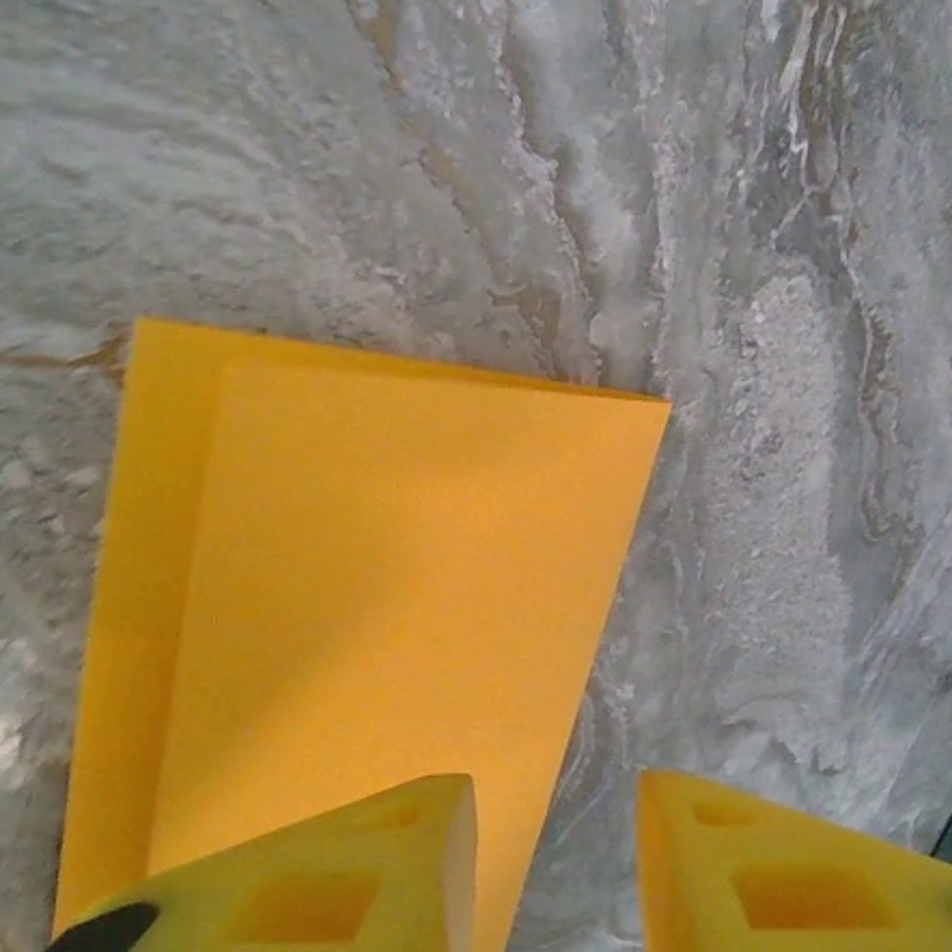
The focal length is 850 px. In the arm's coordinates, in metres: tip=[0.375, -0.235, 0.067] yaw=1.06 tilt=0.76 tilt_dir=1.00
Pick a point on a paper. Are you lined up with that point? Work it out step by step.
Paper: at (365, 552)
Going straight down, the gripper lands at: (359, 657)
Gap right in the image: about 0.002 m
Gap up in the image: about 0.017 m
Image right, in the arm's axes = (cos(yaw), sin(yaw)) = (cos(1.06), sin(1.06)) = (0.489, 0.872)
Image up, in the arm's axes = (-sin(yaw), cos(yaw)) = (-0.872, 0.489)
Move = gap right * image right + gap up * image up = 0.002 * (0.489, 0.872) + 0.017 * (-0.872, 0.489) = (-0.014, 0.010) m
Goal = tip + move = (0.375, -0.235) + (-0.014, 0.010) = (0.361, -0.225) m
Distance to move = sqrt((-0.014)^2 + 0.010^2) = 0.017 m
Lined up (within 0.02 m)? 0.017 < 0.02, so yes
